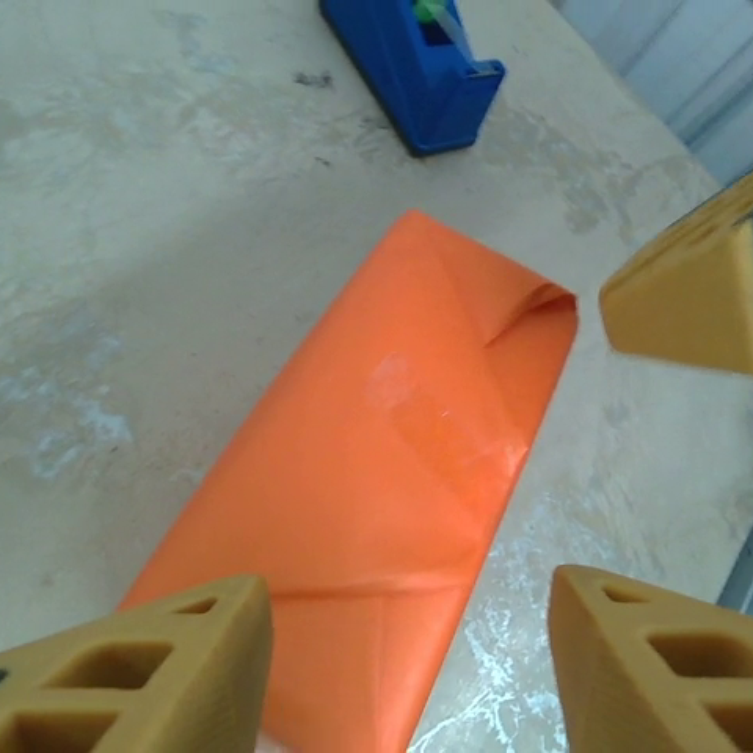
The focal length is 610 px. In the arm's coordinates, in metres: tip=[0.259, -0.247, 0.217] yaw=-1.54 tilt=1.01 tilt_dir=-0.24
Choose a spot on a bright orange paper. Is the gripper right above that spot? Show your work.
Bright orange paper: pixel (377, 457)
Spot straight below the gripper: (314, 626)
Error right in the picture ≈ 0.011 m
Error up in the picture ≈ 0.040 m
Picture right, in the arm's axes = (cos(yaw), sin(yaw)) = (cos(-1.54), sin(-1.54)) = (0.031, -1.000)
Picture up, in the arm's axes = (-sin(yaw), cos(yaw)) = (1.000, 0.031)
Move = error right * picture right + error up * picture up = 0.011 * (0.031, -1.000) + 0.040 * (1.000, 0.031) = (0.040, -0.010) m
Goal = tip + move = (0.259, -0.247) + (0.040, -0.010) = (0.299, -0.257) m
Length of the move = sqrt(0.040^2 + (-0.010)^2) = 0.041 m
Lined up (within 0.02 m)? 0.041 >= 0.02, so no
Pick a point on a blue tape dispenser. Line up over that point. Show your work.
Blue tape dispenser: pixel (416, 63)
Spot straight below the gripper: (314, 626)
Error right in the picture ≈ 0.068 m
Error up in the picture ≈ 0.355 m
Picture right, in the arm's axes = (cos(yaw), sin(yaw)) = (cos(-1.54), sin(-1.54)) = (0.031, -1.000)
Picture up, in the arm's axes = (-sin(yaw), cos(yaw)) = (1.000, 0.031)
Move = error right * picture right + error up * picture up = 0.068 * (0.031, -1.000) + 0.355 * (1.000, 0.031) = (0.357, -0.057) m
Goal = tip + move = (0.259, -0.247) + (0.357, -0.057) = (0.616, -0.304) m
Length of the move = sqrt(0.357^2 + (-0.057)^2) = 0.362 m
Lined up before the move (within 0.02 m)? 0.362 >= 0.02, so no
